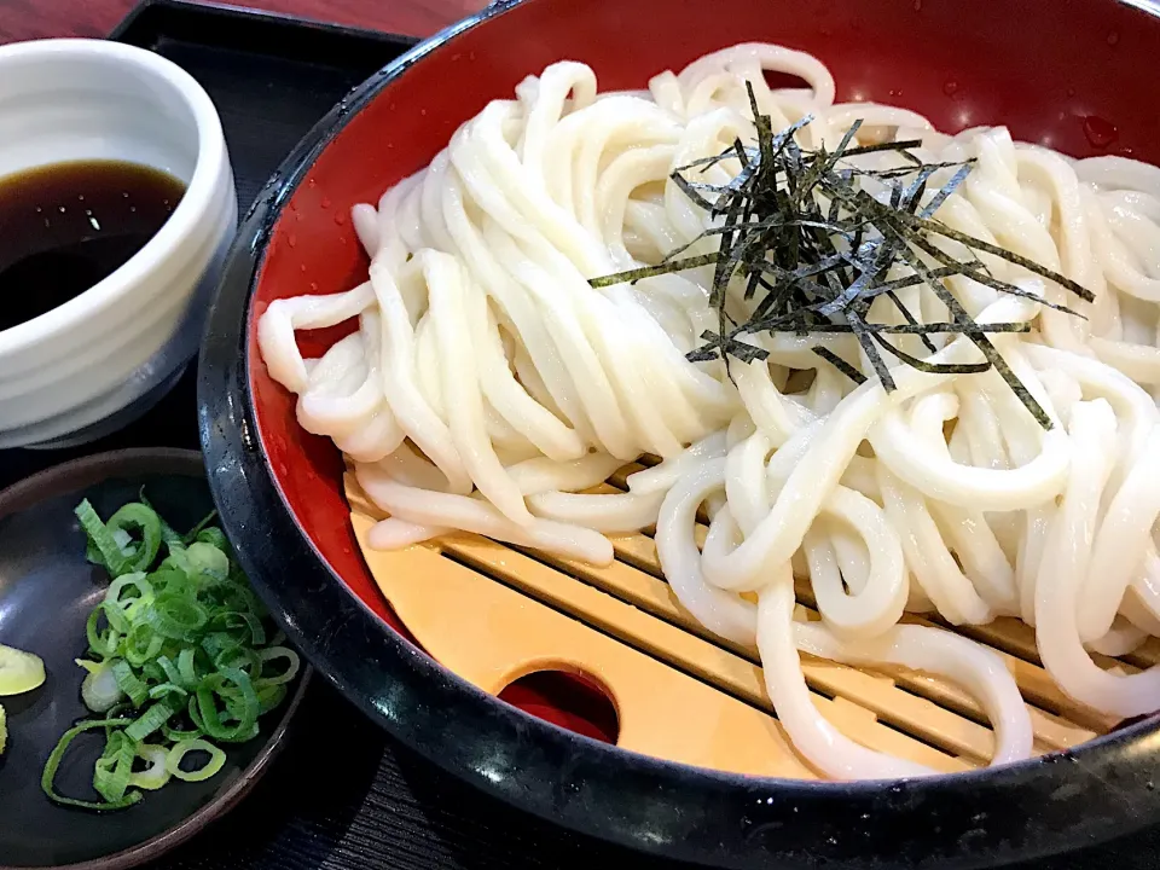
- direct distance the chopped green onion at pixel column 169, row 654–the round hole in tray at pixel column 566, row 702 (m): 0.09
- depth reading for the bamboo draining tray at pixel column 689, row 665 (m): 0.27
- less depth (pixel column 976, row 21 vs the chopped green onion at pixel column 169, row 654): chopped green onion at pixel column 169, row 654
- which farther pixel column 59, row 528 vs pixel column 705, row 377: pixel column 59, row 528
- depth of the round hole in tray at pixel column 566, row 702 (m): 0.29
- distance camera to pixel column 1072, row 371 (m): 0.27
